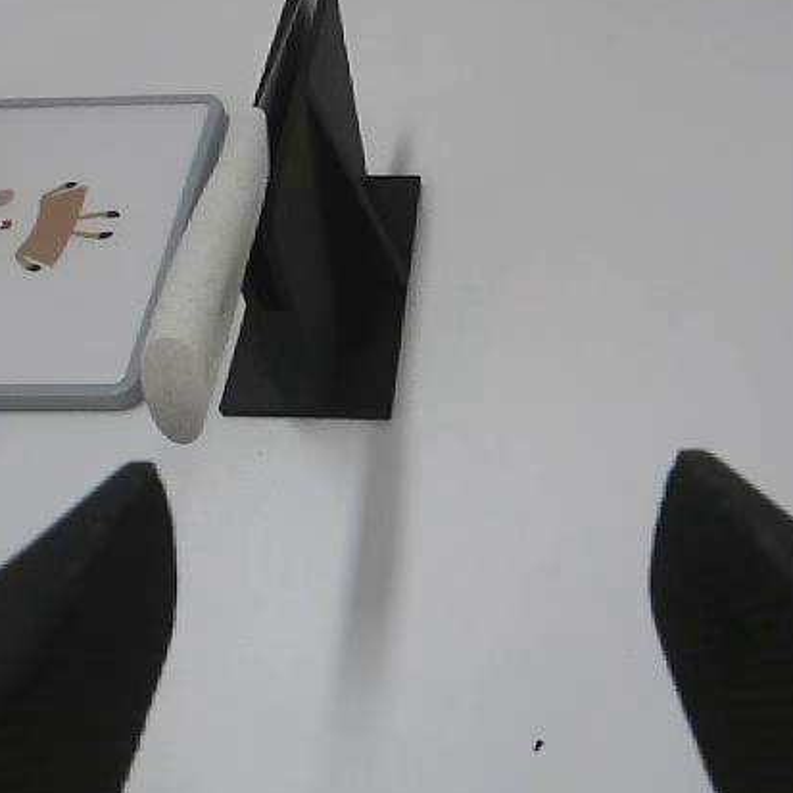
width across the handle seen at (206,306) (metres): 0.022
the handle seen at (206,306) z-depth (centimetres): 27.4
